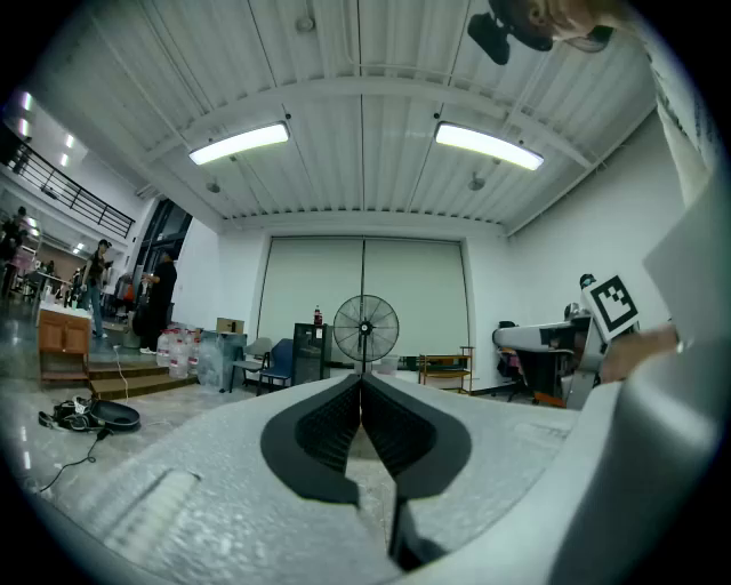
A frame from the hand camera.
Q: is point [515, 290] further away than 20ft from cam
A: no
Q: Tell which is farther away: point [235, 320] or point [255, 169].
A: point [235, 320]
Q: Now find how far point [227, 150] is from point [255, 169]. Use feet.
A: 2.3
